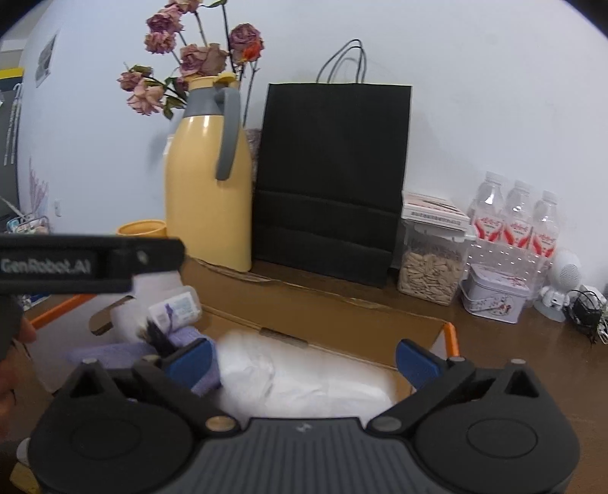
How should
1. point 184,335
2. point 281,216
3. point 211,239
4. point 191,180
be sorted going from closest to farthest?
1. point 184,335
2. point 191,180
3. point 211,239
4. point 281,216

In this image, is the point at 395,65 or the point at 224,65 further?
the point at 395,65

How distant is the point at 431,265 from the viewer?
398 mm

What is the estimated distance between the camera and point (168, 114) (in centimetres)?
42.6

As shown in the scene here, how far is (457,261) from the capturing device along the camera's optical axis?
1.260 ft

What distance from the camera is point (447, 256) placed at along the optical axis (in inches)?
15.27

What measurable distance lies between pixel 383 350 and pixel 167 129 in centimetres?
75.7

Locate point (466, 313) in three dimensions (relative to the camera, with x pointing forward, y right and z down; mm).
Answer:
(396, 256, 62)

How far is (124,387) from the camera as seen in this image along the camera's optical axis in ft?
0.241

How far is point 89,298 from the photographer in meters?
0.220

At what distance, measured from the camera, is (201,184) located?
353 mm

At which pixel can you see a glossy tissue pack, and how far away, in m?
[175,308], 0.254 m

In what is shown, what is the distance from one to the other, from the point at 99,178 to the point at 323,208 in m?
0.927

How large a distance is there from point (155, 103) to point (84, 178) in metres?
0.810

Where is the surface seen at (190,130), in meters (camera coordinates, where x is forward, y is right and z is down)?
(0.337, -0.161, -0.202)

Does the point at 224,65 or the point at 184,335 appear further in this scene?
the point at 224,65

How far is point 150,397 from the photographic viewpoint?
0.233ft

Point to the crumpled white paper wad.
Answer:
[304, 380]

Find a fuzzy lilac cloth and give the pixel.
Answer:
(182, 342)

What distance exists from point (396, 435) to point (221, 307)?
1.007 ft

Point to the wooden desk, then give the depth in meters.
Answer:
(512, 342), 0.323 meters
